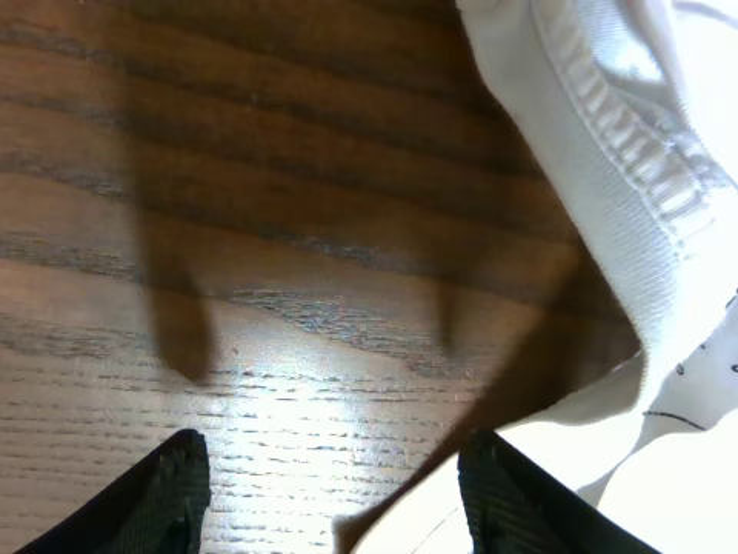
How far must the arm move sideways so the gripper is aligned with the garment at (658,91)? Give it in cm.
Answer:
6.0 cm to the right
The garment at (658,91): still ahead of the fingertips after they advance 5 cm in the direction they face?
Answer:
no
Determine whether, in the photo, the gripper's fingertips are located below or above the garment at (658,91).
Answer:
below
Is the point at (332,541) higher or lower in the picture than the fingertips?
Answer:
lower
